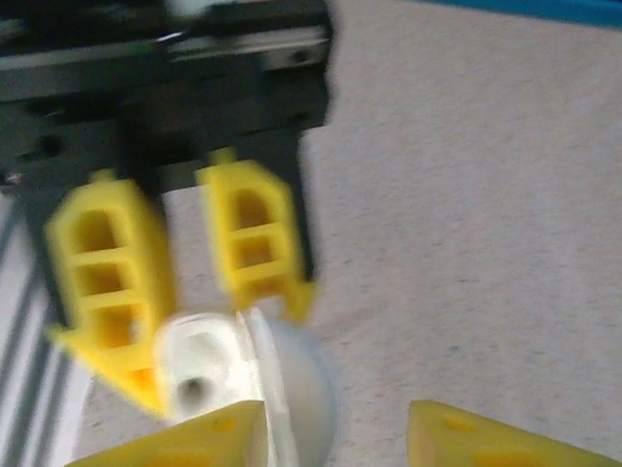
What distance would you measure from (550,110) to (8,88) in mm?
562

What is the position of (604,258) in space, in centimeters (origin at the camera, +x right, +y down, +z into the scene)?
(28.8, 2.5, 43.9)

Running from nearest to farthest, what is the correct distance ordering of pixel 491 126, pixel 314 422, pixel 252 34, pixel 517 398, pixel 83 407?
pixel 314 422 < pixel 252 34 < pixel 83 407 < pixel 517 398 < pixel 491 126

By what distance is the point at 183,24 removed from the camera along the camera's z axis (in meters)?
0.119

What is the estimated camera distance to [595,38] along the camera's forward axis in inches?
24.35

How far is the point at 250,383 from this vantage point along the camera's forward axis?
0.108 meters

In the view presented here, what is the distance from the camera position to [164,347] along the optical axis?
0.109m

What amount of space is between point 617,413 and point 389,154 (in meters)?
0.306

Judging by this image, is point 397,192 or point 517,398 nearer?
point 517,398

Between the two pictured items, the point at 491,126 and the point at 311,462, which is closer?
the point at 311,462

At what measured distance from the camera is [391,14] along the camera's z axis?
1.921ft

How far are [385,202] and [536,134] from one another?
212mm

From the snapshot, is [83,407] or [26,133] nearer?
[26,133]

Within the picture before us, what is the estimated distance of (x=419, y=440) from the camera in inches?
3.16

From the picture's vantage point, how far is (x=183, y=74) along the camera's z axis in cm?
11.5

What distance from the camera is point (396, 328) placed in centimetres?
37.8

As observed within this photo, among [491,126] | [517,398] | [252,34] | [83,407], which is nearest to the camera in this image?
[252,34]

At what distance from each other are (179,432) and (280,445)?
0.029 metres

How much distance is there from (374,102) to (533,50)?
25.0 cm

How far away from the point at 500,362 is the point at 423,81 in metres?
0.324

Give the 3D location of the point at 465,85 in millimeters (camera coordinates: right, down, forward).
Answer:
(179, -171, 536)

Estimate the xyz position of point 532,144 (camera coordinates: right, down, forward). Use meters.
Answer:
(0.245, -0.099, 0.504)

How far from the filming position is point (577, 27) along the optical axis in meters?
0.625
